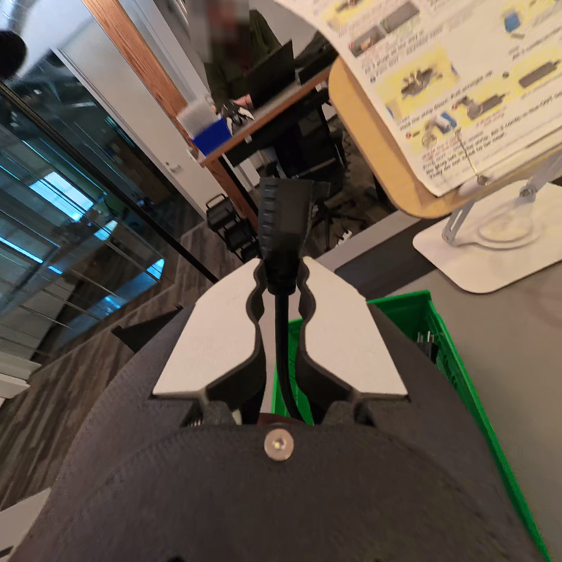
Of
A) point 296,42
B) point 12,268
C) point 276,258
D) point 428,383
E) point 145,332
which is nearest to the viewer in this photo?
point 428,383

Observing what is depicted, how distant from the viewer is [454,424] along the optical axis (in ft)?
0.183

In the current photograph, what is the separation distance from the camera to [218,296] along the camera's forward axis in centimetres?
9.7

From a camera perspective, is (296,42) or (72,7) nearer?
(72,7)

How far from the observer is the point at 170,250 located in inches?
159.10

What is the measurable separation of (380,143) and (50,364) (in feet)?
16.895

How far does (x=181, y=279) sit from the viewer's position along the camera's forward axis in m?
3.242

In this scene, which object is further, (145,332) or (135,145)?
(135,145)

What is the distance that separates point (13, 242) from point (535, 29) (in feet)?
19.713

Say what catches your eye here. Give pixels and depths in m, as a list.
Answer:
- green bin [426,307]: 0.304 m

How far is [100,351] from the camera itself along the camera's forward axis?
10.281 ft

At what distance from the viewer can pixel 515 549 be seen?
0.040 m

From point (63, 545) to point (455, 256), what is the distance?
0.499 meters

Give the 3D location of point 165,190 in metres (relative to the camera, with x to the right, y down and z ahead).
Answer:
(-2.049, -1.609, 4.173)

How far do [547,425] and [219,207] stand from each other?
226.3 cm

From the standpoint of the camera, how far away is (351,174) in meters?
2.770

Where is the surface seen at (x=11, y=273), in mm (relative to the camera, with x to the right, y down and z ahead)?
(-4448, -123, 3893)

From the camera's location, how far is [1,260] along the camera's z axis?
3.853 meters
